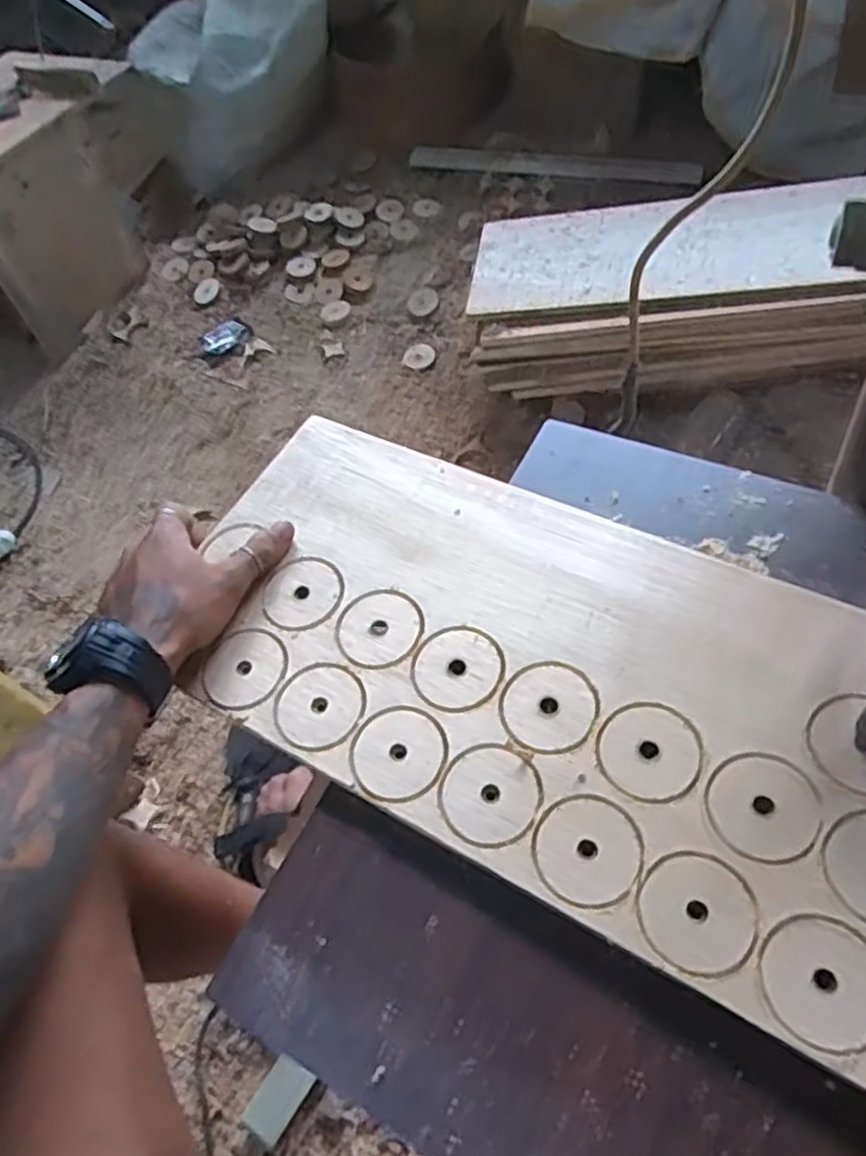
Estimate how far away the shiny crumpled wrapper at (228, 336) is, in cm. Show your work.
Opposite edges: (201, 353), (248, 326)
Real size ≈ 9.4 cm
Apparent size = sqrt((248 - 201)^2 + (353 - 326)^2) = 54 px
Focal length ≈ 770 px
Depth = focal length * real size / apparent size = 770 * 9.4 / 54 = 134.0 cm
